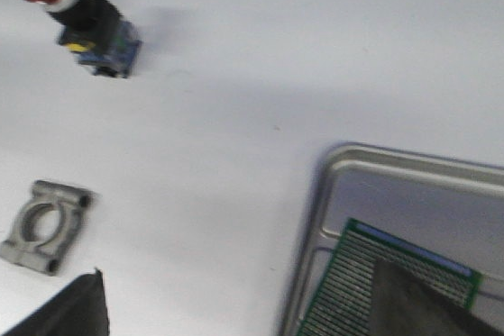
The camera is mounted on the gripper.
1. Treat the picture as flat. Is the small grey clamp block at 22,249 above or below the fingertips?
Above.
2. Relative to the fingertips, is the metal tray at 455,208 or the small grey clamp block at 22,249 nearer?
The metal tray.
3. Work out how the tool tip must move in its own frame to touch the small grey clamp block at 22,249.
Left 12.4 cm, down 5.7 cm and forward 12.9 cm.
